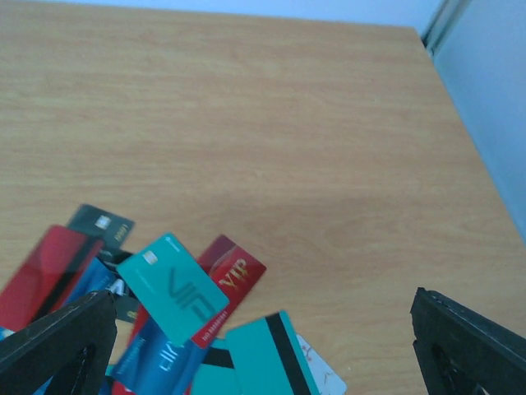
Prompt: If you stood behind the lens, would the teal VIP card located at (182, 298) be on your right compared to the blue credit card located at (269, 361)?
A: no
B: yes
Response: A: no

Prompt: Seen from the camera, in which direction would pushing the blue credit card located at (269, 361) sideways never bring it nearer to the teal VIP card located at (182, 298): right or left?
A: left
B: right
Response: B: right

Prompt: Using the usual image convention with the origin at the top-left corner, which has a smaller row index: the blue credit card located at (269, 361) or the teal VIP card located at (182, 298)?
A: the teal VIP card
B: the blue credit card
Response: A: the teal VIP card

